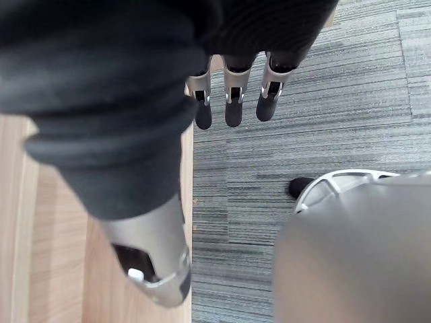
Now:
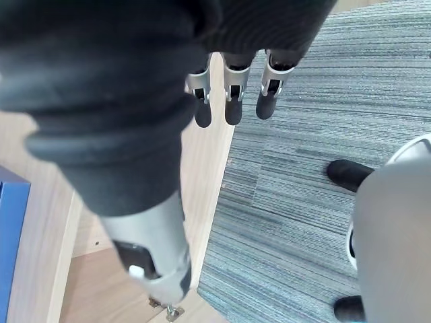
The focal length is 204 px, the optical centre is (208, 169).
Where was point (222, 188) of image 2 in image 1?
[194, 231]
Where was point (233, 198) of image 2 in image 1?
[208, 238]
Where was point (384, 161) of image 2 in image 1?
[333, 171]
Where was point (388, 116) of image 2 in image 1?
[324, 132]
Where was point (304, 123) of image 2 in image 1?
[256, 150]
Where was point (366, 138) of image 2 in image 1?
[313, 154]
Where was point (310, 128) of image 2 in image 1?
[262, 154]
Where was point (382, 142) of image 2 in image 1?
[326, 156]
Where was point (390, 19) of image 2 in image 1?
hidden
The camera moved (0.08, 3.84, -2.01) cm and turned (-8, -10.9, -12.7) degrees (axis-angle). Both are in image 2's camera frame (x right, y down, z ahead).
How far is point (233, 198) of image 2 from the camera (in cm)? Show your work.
In image 1: (208, 238)
Lens distortion: small
With the camera's turn undone = (208, 238) rotated by (8, 10.9, 12.7) degrees = (234, 211)
Parallax in y = 211 - 198 = 13 px
Pixels from centre = 211 - 169 = 42 px
Depth = (focal length · move down - pixels from centre · move ahead) / parallax = (204 · 3.84 - 42 · (-2.01)) / 13 = (783.36 - (-84.42)) / 13 = 867.78 / 13 = 66.8 cm
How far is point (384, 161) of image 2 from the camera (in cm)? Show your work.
In image 1: (333, 171)
Lens distortion: small
With the camera's turn undone = (333, 171) rotated by (8, 10.9, 12.7) degrees = (393, 177)
Parallax in y = 177 - 161 = 16 px
Pixels from centre = 177 - 169 = 8 px
Depth = (focal length · move down - pixels from centre · move ahead) / parallax = (204 · 3.84 - 8 · (-2.01)) / 16 = (783.36 - (-16.08)) / 16 = 799.44 / 16 = 50.0 cm
